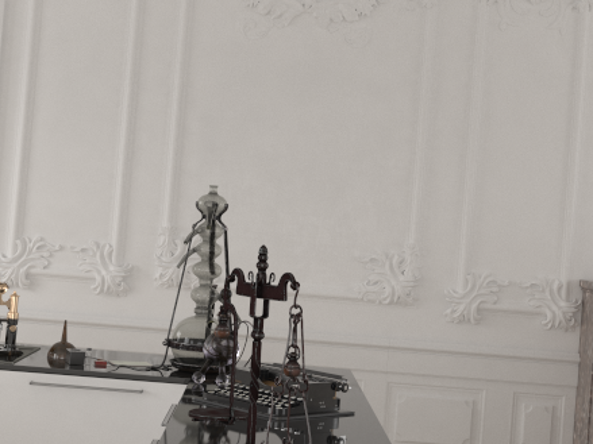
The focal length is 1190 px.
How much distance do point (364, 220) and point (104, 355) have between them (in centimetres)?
278

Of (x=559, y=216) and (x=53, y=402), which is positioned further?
(x=559, y=216)

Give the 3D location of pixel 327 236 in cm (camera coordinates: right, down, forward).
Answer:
(18, 8, 692)

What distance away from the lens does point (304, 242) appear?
692 centimetres

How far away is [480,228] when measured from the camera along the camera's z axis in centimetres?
694

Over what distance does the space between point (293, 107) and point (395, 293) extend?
1.23 meters

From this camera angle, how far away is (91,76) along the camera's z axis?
6.89 metres

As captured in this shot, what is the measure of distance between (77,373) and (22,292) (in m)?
3.04

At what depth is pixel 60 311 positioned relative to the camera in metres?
6.88

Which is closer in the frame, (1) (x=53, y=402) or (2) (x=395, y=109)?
(1) (x=53, y=402)

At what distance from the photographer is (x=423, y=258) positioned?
694 cm

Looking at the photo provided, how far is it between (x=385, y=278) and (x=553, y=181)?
3.70 feet

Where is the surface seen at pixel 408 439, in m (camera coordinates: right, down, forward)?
(0.64, 1.25, 6.91)

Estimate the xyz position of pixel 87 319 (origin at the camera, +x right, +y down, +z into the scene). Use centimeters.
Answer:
(-120, 56, 685)

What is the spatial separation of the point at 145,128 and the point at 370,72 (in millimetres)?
1350

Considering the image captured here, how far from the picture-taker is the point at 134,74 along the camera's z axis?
6.88 meters

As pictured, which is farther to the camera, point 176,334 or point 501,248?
point 501,248

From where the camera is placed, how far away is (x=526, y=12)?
694 cm

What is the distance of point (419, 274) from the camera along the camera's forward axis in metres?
6.91

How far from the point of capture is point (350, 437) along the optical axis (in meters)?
3.09

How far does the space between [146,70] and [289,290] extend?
1521mm
